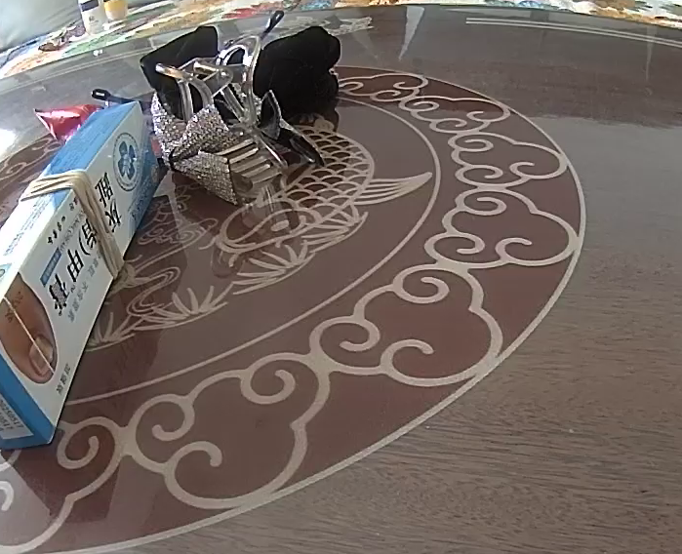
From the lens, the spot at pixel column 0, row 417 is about 0.15m away.
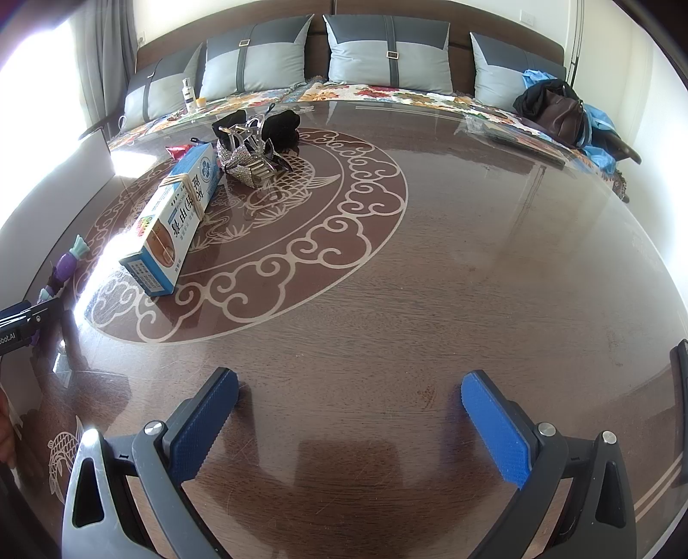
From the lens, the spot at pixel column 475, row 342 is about 0.12m away.
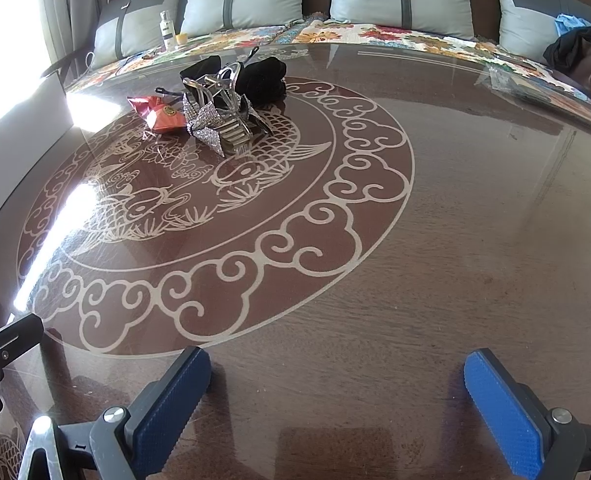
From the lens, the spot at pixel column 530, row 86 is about 0.28m away.
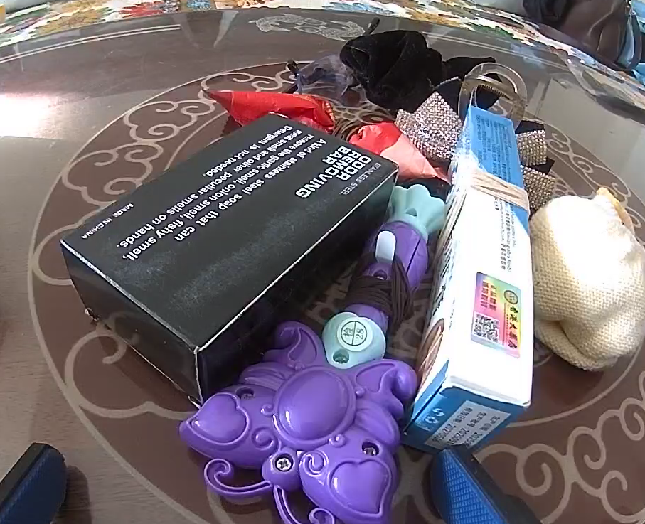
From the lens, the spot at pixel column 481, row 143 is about 0.16m away.
